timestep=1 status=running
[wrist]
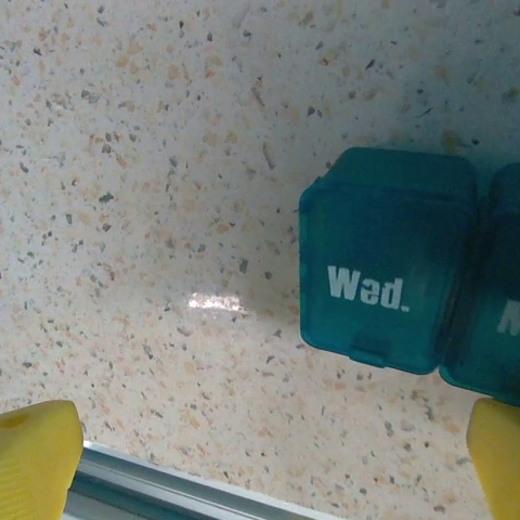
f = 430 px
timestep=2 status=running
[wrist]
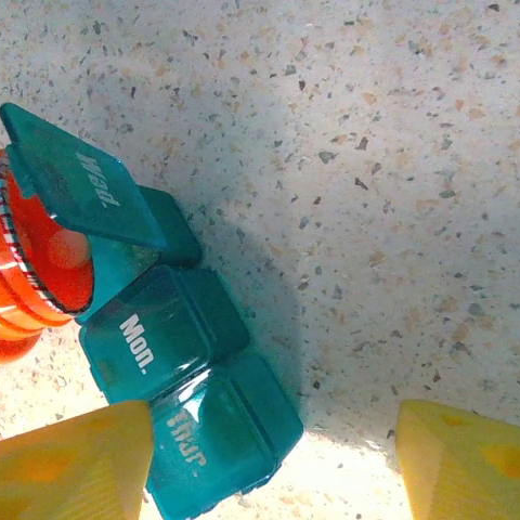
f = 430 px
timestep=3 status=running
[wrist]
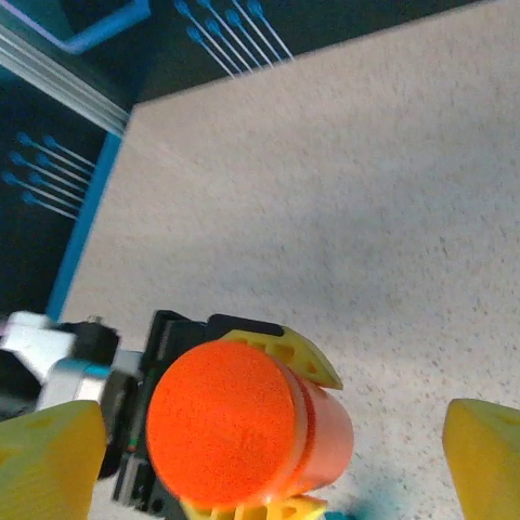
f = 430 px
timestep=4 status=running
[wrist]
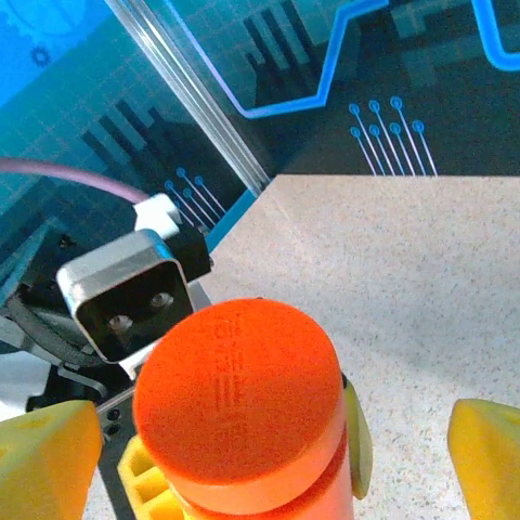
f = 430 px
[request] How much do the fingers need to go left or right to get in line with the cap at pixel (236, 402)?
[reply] 0.8 cm left
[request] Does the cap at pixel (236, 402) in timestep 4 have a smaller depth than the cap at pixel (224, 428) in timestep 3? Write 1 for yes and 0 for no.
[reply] 1
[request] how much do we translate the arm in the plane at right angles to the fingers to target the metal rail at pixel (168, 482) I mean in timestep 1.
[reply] 3.7 cm left / 6.6 cm down
